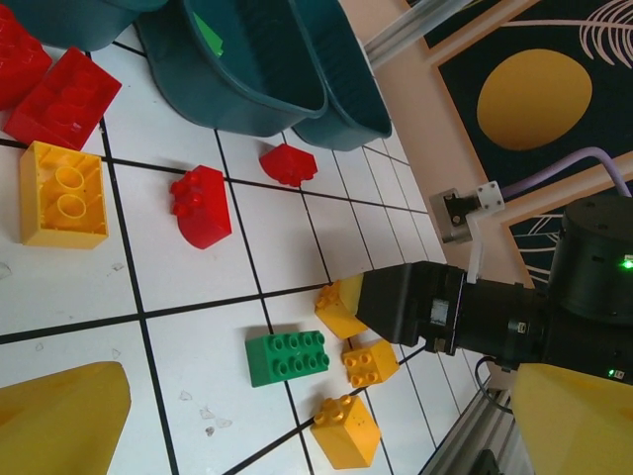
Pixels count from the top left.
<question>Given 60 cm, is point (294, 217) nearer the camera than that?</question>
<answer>Yes.</answer>
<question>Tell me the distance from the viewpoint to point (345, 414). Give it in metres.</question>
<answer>0.283</answer>
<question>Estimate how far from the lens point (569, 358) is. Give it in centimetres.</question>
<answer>25.2</answer>
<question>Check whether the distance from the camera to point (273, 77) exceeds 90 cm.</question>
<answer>No.</answer>
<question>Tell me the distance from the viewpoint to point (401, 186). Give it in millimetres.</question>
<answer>664</answer>
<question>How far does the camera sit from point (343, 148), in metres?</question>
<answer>0.508</answer>
